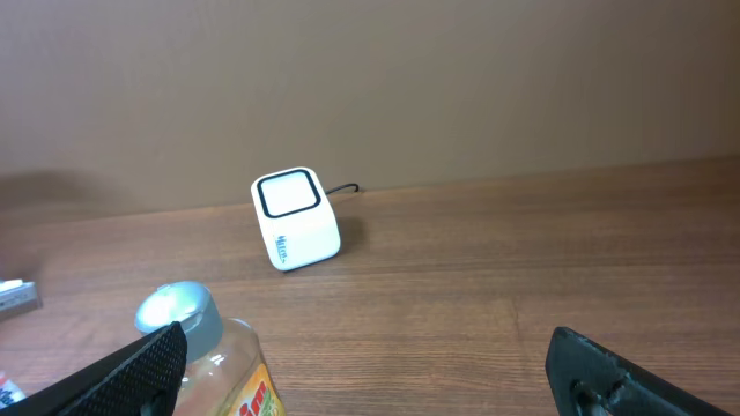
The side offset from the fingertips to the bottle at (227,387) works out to 6.3 cm to the left.
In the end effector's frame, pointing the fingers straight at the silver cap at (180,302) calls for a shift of 8.0 cm to the left and 3.2 cm down.
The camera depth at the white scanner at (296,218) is 45.1 cm.
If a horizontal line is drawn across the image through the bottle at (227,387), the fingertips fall above it.
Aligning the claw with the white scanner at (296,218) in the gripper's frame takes 8.6 cm to the left and 12.9 cm down.
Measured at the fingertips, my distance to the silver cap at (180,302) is 10.3 cm.
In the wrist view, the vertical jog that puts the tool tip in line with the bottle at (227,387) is 7.4 cm down.
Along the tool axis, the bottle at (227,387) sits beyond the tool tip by 4.8 cm.
